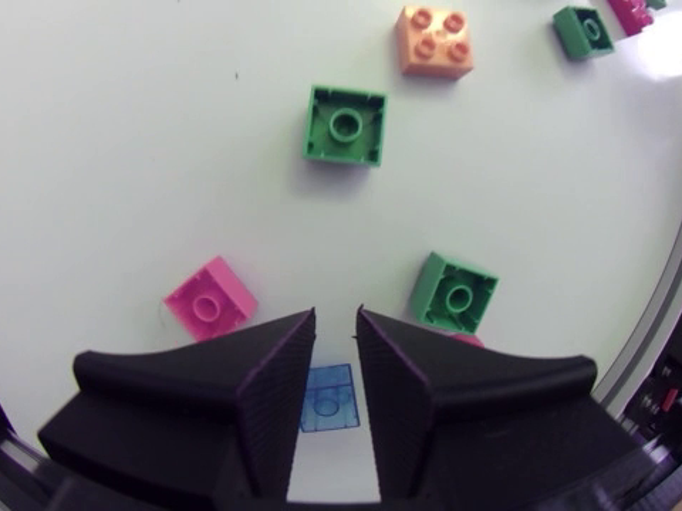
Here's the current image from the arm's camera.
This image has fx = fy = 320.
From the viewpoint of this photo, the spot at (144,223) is 14.1 centimetres away.
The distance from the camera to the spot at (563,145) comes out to 14.2 centimetres.
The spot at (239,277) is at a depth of 15.0 centimetres.
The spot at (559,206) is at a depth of 15.0 centimetres.
